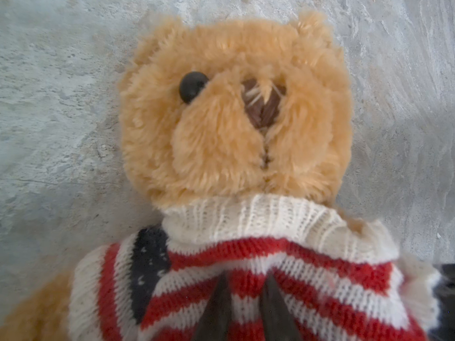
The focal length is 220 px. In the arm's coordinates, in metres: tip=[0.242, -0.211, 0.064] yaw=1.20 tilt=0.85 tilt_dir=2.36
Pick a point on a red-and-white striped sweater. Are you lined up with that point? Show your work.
Red-and-white striped sweater: pixel (282, 251)
Going straight down, the gripper lands at: (203, 263)
Gap right in the image ≈ 0.008 m
Gap up in the image ≈ 0.013 m
Image right, in the arm's axes = (cos(yaw), sin(yaw)) = (cos(1.20), sin(1.20)) = (0.362, 0.932)
Image up, in the arm's axes = (-sin(yaw), cos(yaw)) = (-0.932, 0.362)
Move = gap right × image right + gap up × image up = 0.008 × (0.362, 0.932) + 0.013 × (-0.932, 0.362) = (-0.009, 0.012) m
New position = tip + move = (0.242, -0.211) + (-0.009, 0.012) = (0.233, -0.199) m
Length of the move = √((-0.009)² + 0.012²) = 0.015 m
Lined up (within 0.02 m)? 0.015 < 0.02, so yes
